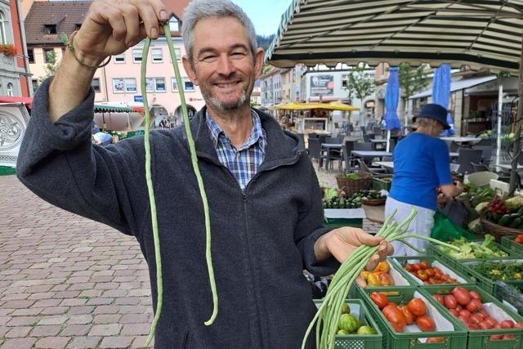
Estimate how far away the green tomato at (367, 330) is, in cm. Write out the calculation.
Edge pixels: (356, 331), (375, 331)
Real size ~ 13.1 cm
Size in the image = 375 - 356 = 19 px
Focal length ~ 370 px
Depth = focal length * real size / size in the image = 370 * 13.1 / 19 = 255.1 cm
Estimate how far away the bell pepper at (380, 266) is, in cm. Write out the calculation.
Edge pixels: (372, 270), (389, 270)
Real size ~ 15.9 cm
Size in the image = 389 - 372 = 17 px
Depth = focal length * real size / size in the image = 370 * 15.9 / 17 = 346.1 cm
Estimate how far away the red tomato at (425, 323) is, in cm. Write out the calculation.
Edge pixels: (415, 323), (434, 323)
Real size ~ 13.7 cm
Size in the image = 434 - 415 = 19 px
Depth = focal length * real size / size in the image = 370 * 13.7 / 19 = 266.8 cm
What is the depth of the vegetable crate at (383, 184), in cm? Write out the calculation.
Edge pixels: (372, 183), (390, 183)
Real size ~ 33.2 cm
Size in the image = 390 - 372 = 18 px
Depth = focal length * real size / size in the image = 370 * 33.2 / 18 = 682.4 cm
